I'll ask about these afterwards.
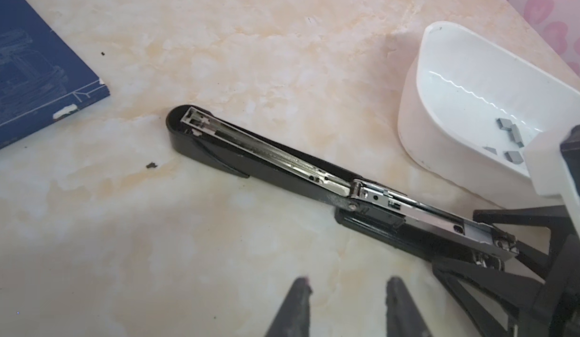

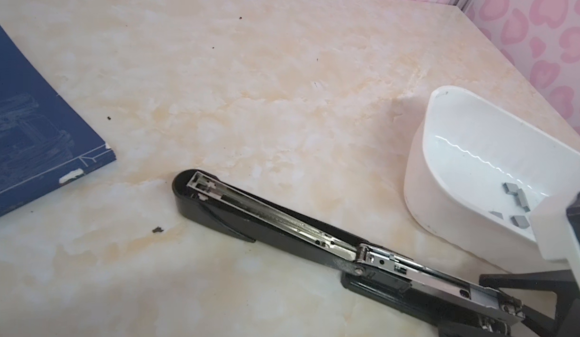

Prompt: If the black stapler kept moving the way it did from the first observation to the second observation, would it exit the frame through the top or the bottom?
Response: the bottom

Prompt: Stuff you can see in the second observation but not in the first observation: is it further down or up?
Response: up

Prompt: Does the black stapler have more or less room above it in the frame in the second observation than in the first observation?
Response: more

